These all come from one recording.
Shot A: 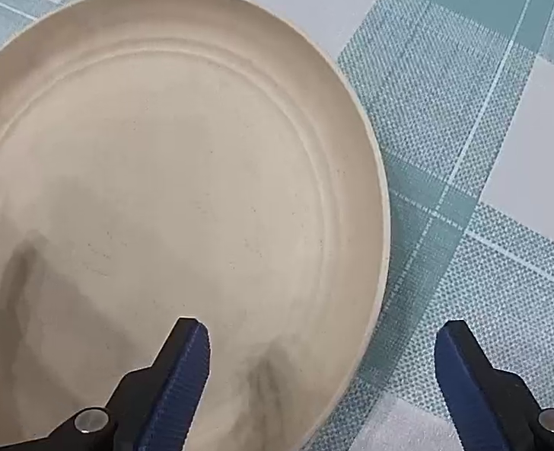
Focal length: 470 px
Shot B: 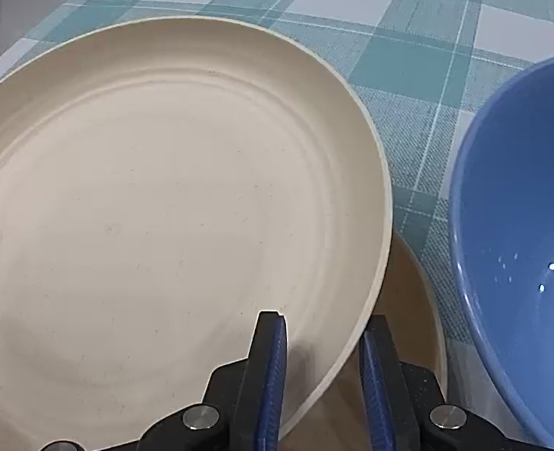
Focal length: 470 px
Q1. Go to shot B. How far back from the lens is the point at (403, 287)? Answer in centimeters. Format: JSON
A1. {"answer_cm": 17.1}

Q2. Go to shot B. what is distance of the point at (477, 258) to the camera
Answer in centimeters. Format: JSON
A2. {"answer_cm": 12.3}

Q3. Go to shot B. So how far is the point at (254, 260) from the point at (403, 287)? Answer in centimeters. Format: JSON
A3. {"answer_cm": 5.9}

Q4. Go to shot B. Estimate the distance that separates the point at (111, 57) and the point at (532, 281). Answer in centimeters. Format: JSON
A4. {"answer_cm": 20.8}

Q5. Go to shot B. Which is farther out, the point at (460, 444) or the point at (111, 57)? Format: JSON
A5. {"answer": "point at (111, 57)"}

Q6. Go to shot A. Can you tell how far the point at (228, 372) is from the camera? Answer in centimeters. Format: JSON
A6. {"answer_cm": 14.7}

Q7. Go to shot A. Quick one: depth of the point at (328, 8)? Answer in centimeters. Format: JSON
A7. {"answer_cm": 18.4}

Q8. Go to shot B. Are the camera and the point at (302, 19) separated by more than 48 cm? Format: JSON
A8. {"answer": false}

